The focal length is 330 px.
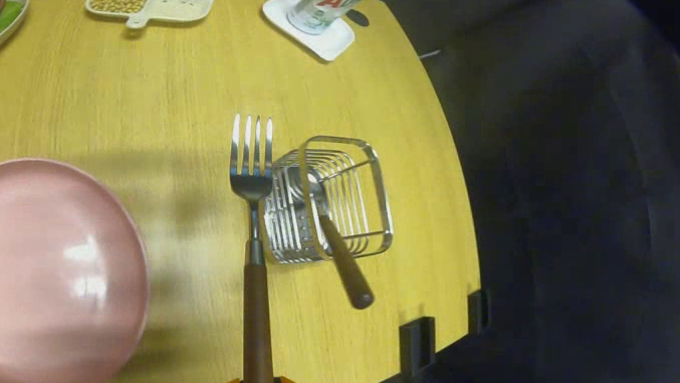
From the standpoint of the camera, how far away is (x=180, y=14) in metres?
0.325

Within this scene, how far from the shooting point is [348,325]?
13.35 inches

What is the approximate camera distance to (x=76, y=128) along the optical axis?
22.8cm

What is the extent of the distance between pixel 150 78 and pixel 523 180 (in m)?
0.764

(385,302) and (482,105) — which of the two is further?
(482,105)

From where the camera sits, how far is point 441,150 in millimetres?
550

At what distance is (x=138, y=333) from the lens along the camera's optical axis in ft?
0.609

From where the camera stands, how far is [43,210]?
0.183m

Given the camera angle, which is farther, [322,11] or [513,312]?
[513,312]

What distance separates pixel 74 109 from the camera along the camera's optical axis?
230 millimetres

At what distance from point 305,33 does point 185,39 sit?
0.187m

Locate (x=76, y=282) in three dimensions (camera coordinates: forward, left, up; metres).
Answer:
(0.185, 0.201, -0.073)

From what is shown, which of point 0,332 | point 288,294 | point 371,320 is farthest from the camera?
point 371,320

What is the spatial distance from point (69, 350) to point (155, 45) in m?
0.368

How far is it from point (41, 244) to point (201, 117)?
0.678 feet

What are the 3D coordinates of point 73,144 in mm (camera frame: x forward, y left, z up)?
(223, 228, 64)

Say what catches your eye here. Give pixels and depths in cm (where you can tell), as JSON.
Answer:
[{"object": "white coaster", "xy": [324, 43], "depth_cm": 46.0}, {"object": "table", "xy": [116, 112], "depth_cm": 25.5}, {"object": "wire cutlery holder", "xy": [363, 181]}, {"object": "pink plate", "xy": [33, 275], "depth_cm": 16.5}, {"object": "spoon", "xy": [331, 232], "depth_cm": 24.1}, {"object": "fork", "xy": [252, 181]}]

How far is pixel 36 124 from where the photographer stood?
20.3 centimetres
